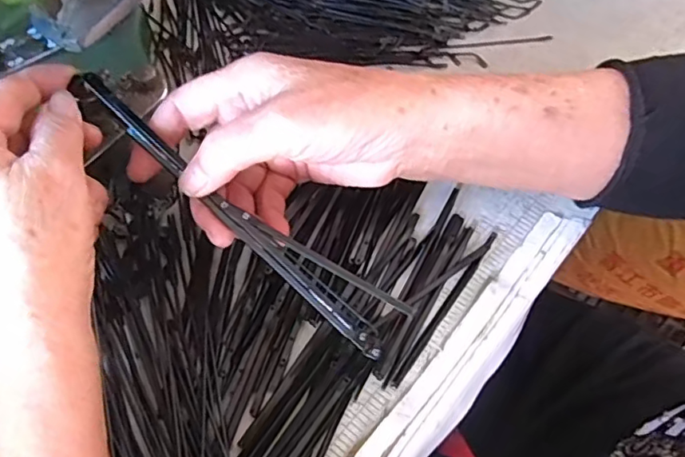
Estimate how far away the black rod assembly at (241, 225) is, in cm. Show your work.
Edge pixels: (83, 75), (408, 317)
Physical size ≈ 18.5 cm
Size in pixels = sqrt((408 - 83)^2 + (317 - 75)^2) = 405 px
Focal length ≈ 560 px
Distance = focal length * physical size / size in pixels = 560 * 18.5 / 405 = 25.6 cm
